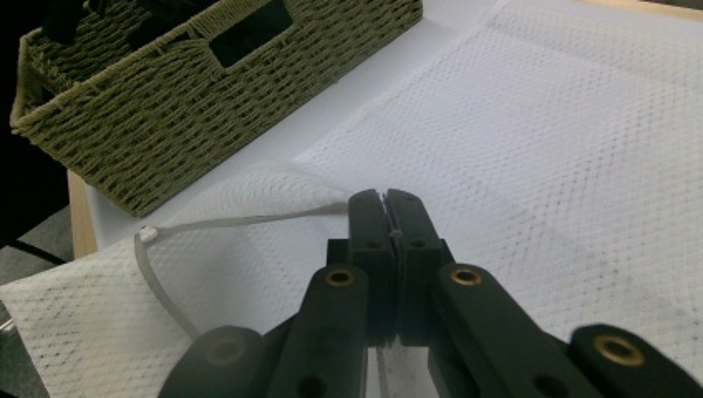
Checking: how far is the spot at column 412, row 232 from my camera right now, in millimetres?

Approx. 88 mm

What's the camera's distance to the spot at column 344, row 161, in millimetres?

Approx. 306 mm

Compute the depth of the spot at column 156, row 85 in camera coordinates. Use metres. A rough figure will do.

Approx. 0.30 m

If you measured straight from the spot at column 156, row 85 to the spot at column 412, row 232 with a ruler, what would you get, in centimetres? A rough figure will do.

Approx. 29 cm

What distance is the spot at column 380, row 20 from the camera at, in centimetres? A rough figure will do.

Approx. 38 cm

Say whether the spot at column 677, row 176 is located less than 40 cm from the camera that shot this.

Yep

